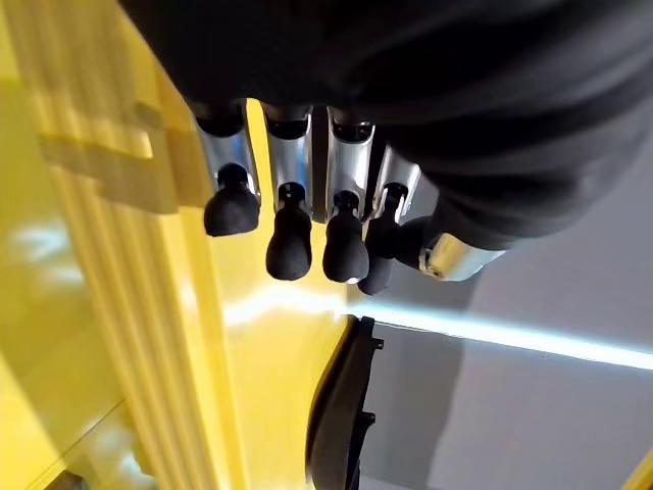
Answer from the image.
Operator: What's the length of the vector from the spot at <462, 365> to the spot at <243, 260>? Use centimeters. Just the number.
Robot: 98.7
Operator: Which one is more distant from the lens: the spot at <478, 242> or the spot at <243, 260>?
Robot: spot at <243, 260>
Operator: What's the distance from my viewpoint to the spot at <450, 375>? Use centimeters. Just the number.
Robot: 103.1
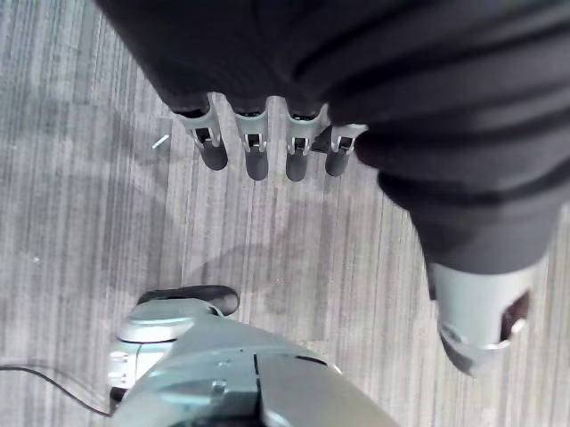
Operator: What's the length of the vector from the spot at <233, 384> to the spot at <463, 326>? Use centimeters. Just the number.
Robot: 8.7
Operator: Which one is more distant from the lens: the spot at <126, 291> or the spot at <463, 326>?
Robot: spot at <126, 291>
Operator: What's the distance from my viewpoint to the spot at <294, 91>? Use centimeters. Just the number.
Robot: 7.5
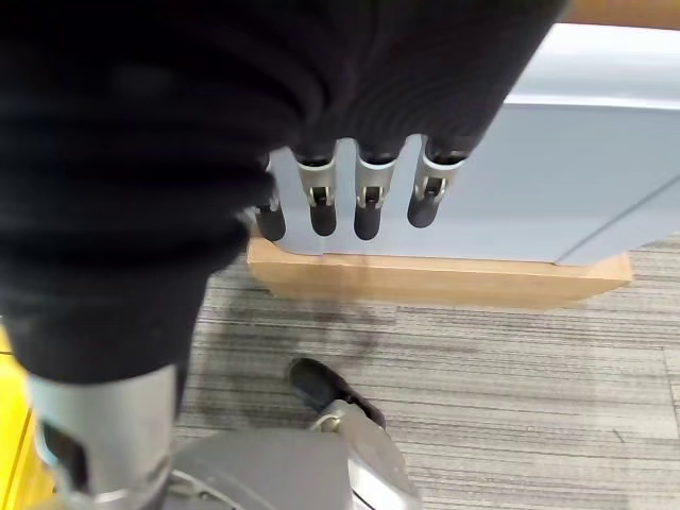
Operator: What's the length of the vector from the spot at <660, 131> to the spot at <647, 286>? Use centimeters. Just the number.
Robot: 57.5
Operator: Which one is more distant from the lens: the spot at <660, 131> or the spot at <103, 284>?
Robot: spot at <660, 131>
Operator: What's the distance from my viewpoint to the spot at <601, 405>? Use centimeters. Just the number.
Robot: 54.5
